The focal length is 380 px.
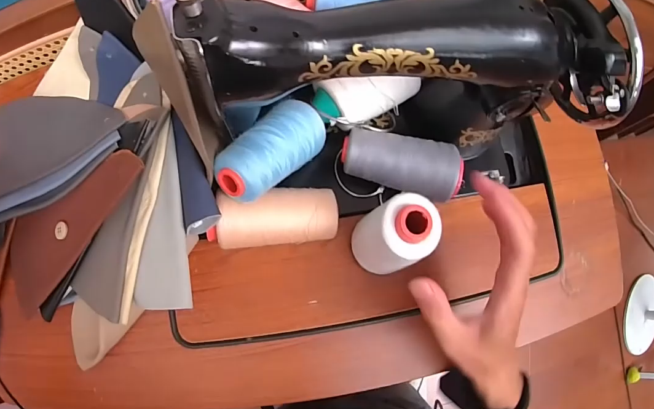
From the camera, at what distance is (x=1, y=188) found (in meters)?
0.264

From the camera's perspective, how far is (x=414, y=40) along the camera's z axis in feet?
0.691

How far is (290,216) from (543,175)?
30.7 centimetres

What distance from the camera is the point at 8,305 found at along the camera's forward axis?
11.17 inches

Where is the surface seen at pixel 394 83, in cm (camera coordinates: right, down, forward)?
(6.5, -10.7, 32.8)

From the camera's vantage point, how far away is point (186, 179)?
290 millimetres

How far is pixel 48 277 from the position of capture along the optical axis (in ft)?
0.926

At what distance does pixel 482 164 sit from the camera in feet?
1.660

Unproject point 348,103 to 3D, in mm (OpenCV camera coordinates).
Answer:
(22, -87, 322)

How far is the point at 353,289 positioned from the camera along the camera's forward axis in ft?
1.122

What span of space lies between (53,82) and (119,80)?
9.9 cm

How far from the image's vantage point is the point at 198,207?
279 millimetres

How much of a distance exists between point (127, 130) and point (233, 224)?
0.134 meters

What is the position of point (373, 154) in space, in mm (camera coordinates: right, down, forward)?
(42, -43, 325)

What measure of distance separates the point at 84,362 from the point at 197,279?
0.144 m

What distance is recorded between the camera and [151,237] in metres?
0.277
